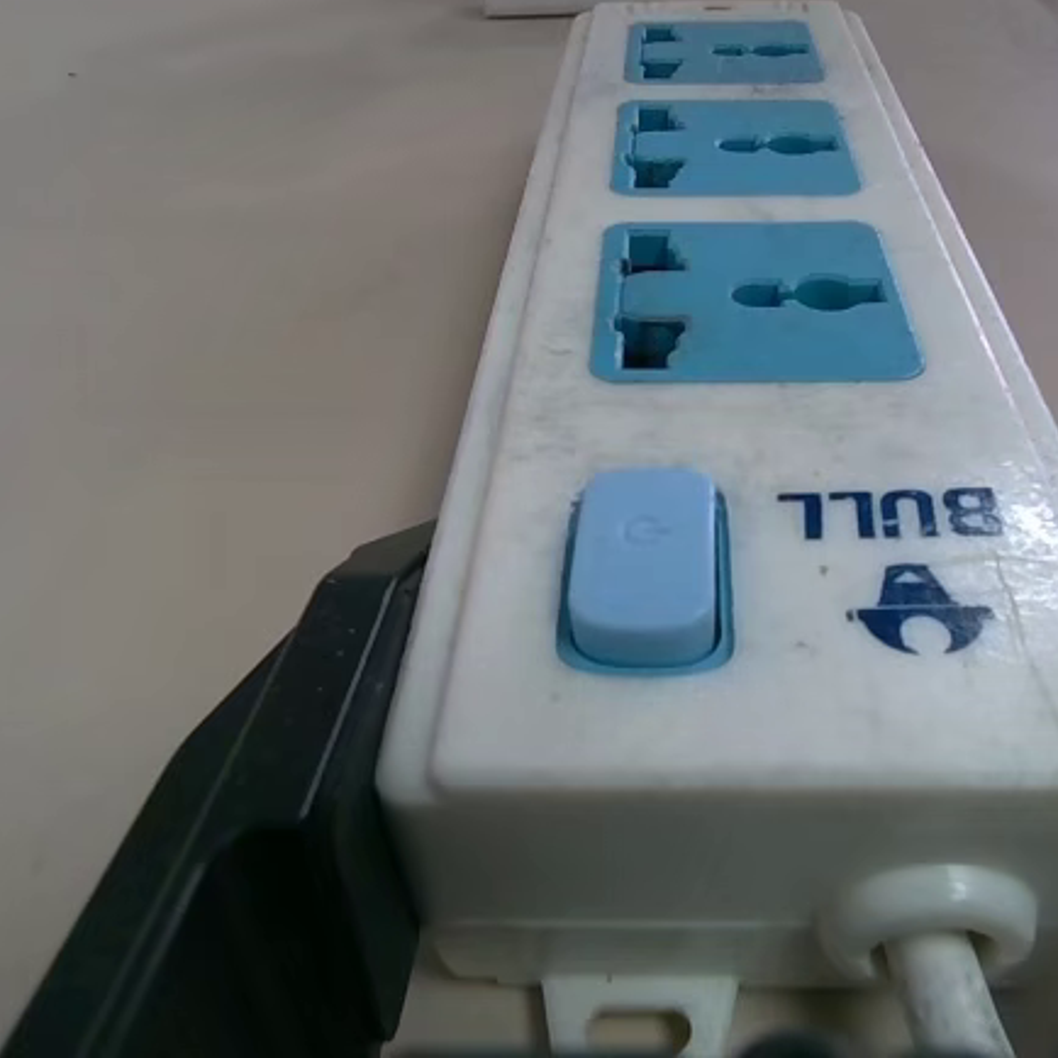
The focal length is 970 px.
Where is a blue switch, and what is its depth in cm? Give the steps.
Location: (644, 596)
Edges: (569, 570), (720, 570)
Apparent span = 720 - 569 = 151 px
Physical span: about 1.1 cm
Distance from the camera = focal length * physical span / apparent span = 970 * 1.1 / 151 = 7.1 cm
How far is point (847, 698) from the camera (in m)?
0.066
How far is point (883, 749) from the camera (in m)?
0.063
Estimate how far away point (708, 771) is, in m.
0.062
